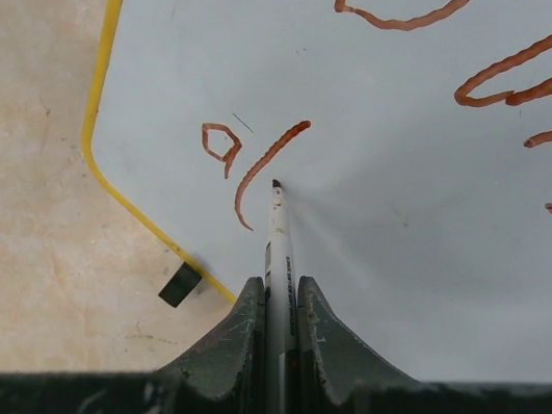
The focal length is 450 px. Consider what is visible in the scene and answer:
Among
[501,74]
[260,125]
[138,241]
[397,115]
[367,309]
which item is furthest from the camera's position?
[138,241]

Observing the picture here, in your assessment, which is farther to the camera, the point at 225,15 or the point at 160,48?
the point at 160,48

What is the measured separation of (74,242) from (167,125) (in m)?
0.131

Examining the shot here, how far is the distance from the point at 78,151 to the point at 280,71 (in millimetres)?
180

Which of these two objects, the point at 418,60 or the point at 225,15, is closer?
the point at 418,60

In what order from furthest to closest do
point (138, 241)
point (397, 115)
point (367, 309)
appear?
point (138, 241)
point (367, 309)
point (397, 115)

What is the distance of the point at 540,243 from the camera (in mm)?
144

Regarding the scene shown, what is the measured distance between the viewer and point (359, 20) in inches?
5.27

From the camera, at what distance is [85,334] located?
0.285 meters

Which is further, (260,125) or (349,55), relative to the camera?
(260,125)

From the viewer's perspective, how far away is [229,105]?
175mm

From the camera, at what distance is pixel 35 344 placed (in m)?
0.285

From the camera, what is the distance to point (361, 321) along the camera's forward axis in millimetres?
209

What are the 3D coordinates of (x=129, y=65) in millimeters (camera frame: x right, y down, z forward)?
(-60, -58, 189)

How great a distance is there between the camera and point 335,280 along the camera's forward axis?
7.91 inches

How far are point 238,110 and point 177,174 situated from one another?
0.054 metres

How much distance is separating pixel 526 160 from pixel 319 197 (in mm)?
75

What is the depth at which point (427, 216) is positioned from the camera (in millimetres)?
159

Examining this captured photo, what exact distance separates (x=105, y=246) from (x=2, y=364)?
0.325 feet

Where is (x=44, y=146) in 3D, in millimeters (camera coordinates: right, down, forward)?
(-143, -37, 286)

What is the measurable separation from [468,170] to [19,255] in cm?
26.8

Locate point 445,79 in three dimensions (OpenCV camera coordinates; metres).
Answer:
(0.050, -0.037, 0.131)

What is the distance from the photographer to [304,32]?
0.144 metres
